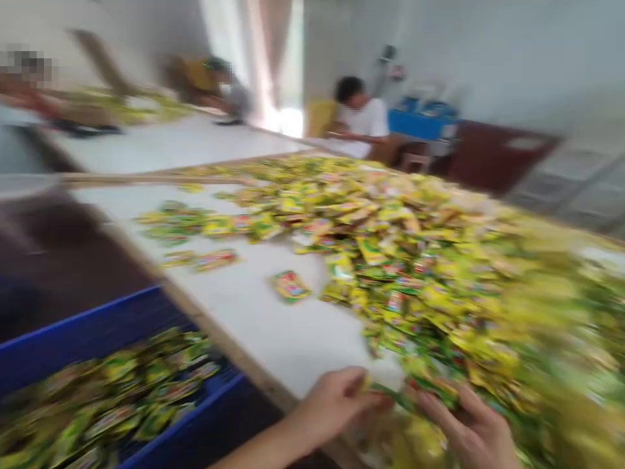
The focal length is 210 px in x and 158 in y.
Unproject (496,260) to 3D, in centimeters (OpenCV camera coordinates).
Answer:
(42.2, 8.2, 41.6)

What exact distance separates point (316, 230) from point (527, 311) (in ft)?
1.65

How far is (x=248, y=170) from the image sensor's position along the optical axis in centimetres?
102.0

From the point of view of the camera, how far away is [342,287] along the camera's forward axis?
17.74 inches

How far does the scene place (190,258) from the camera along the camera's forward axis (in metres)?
0.57

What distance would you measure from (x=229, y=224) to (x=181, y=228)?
14.9 centimetres

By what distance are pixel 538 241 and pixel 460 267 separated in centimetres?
37.6

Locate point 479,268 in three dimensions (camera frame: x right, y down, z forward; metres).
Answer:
(0.358, 0.098, 0.396)

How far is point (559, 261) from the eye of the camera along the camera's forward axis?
1.525 feet

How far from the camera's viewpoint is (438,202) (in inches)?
18.99

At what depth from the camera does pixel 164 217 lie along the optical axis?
68.8 centimetres

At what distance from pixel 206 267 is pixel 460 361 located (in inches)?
23.05

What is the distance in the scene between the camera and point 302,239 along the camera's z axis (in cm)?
57.2

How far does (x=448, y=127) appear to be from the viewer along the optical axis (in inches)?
94.36

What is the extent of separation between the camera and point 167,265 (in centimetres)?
58.6

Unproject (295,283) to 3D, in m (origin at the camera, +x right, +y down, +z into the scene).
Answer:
(-0.036, 0.151, 0.501)
